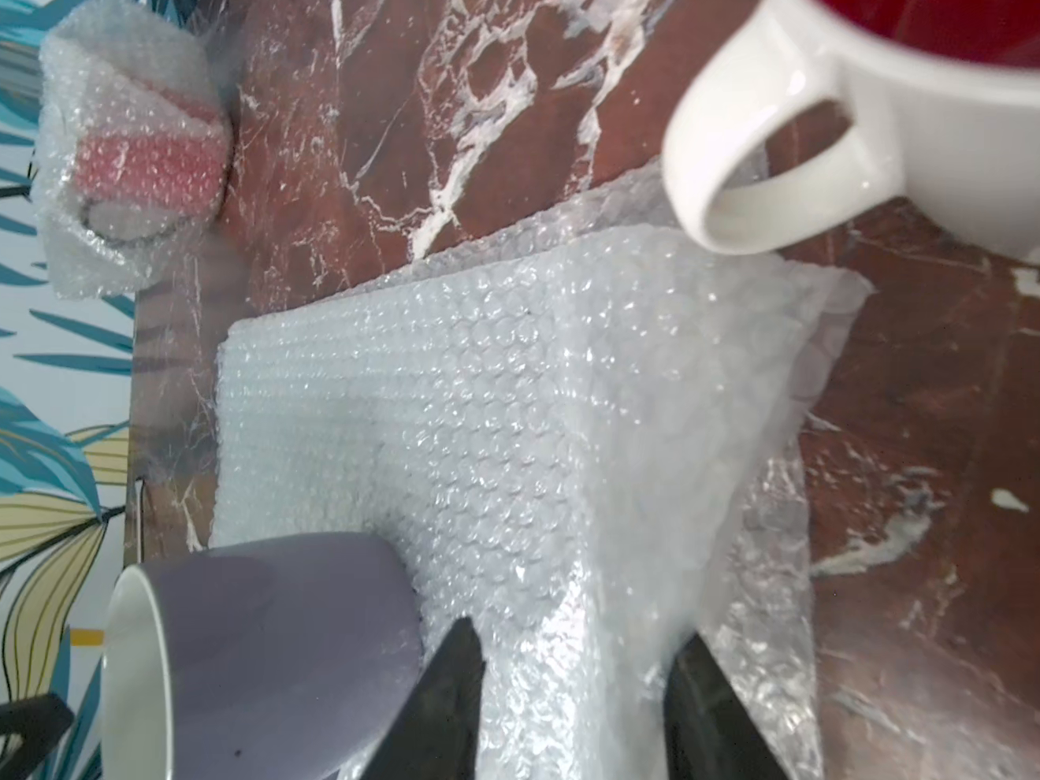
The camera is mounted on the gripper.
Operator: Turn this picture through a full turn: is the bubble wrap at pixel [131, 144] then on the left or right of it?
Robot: left
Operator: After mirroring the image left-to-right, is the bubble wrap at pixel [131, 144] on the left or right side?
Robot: right
